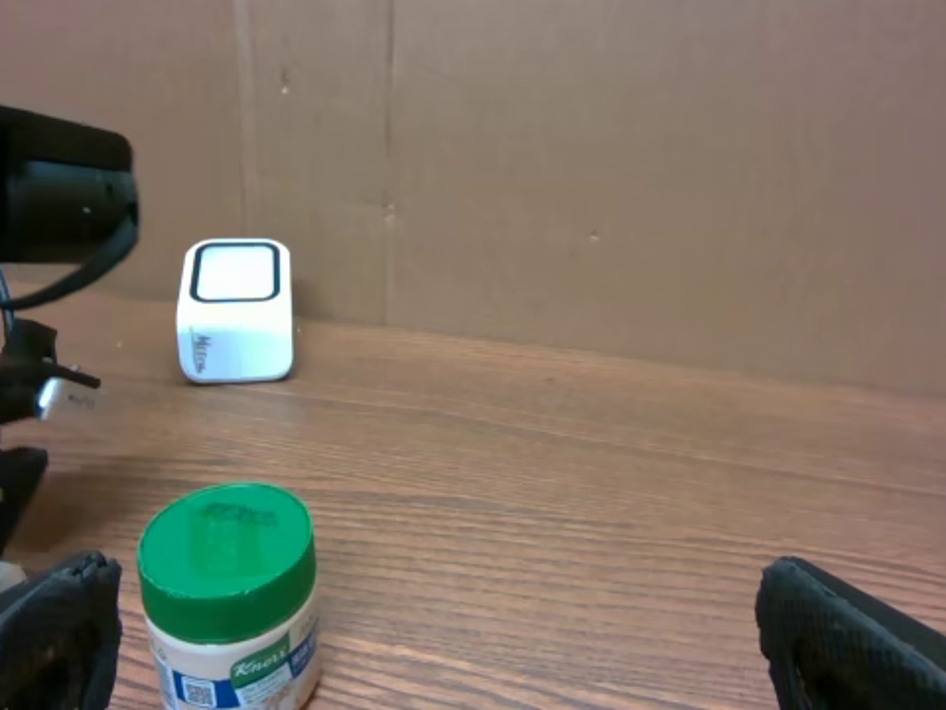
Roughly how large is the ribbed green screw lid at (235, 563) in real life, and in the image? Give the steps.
Real span ≈ 6.3 cm
Endpoints: (138, 563), (314, 563)
Span in the image = 314 − 138 = 176 px
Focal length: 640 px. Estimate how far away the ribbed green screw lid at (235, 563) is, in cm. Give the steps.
Depth = focal length × real span / span in the image = 640 × 6.3 / 176 = 22.9 cm
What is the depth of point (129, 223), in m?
0.315
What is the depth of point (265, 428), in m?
0.473
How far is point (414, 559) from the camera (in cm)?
36.1
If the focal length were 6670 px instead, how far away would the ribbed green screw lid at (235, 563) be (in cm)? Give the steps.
Depth = focal length × real span / span in the image = 6670 × 6.3 / 176 = 238.8 cm
